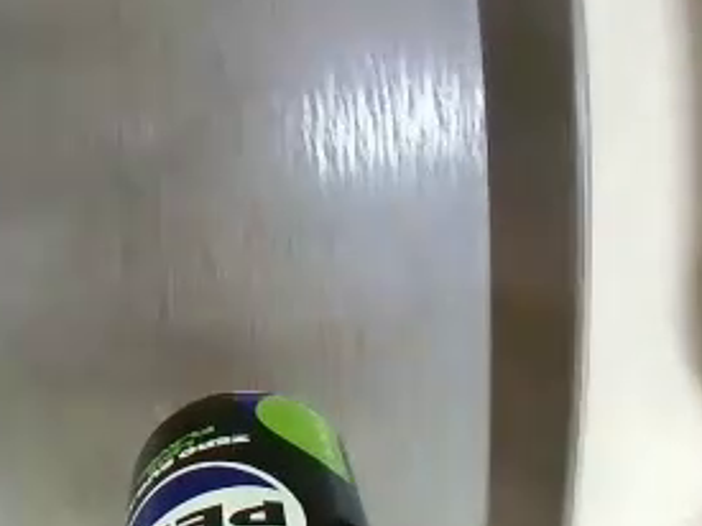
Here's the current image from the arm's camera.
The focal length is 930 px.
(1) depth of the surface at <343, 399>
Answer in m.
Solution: About 0.267 m.
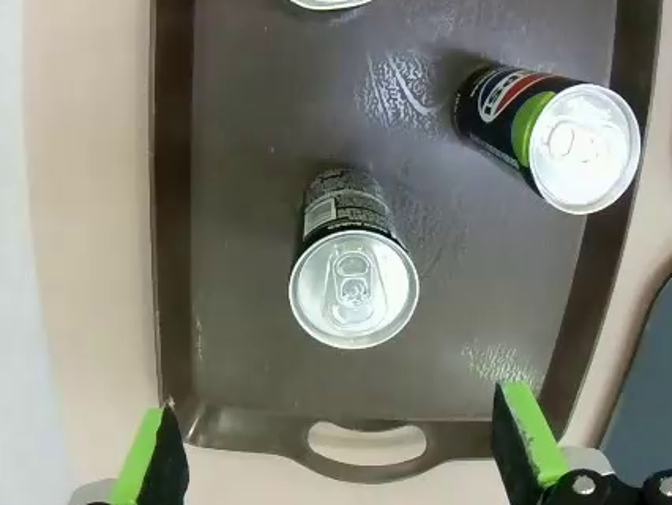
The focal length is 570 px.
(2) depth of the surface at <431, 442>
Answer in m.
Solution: About 0.425 m.
